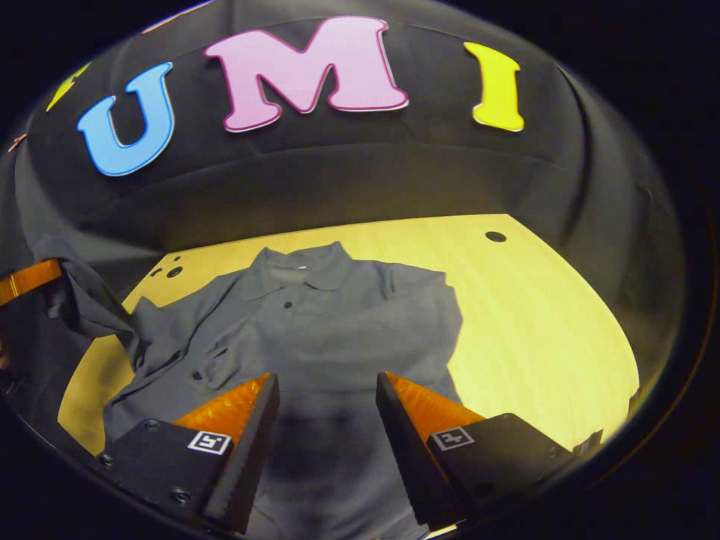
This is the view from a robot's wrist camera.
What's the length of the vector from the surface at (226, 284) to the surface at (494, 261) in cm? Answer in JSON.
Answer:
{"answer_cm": 52.9}
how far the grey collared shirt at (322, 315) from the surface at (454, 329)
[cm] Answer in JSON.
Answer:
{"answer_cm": 20.1}
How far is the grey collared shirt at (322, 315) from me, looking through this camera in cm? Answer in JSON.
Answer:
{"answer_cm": 35.6}
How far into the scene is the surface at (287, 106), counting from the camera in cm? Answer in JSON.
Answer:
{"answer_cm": 33.1}
